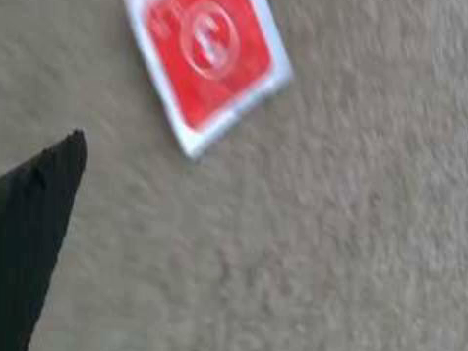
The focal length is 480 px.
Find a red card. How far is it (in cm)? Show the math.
Position in the image: (207, 35)
Edge pixels: (161, 60), (258, 21)
Span in the image = sqrt((258 - 161)**2 + (60 - 21)**2) = 105 px
Actual span ~ 4.4 cm
Depth = focal length * actual span / span in the image = 480 * 4.4 / 105 = 20.1 cm
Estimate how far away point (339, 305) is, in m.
0.234
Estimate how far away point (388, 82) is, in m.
0.236
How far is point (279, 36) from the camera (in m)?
0.213
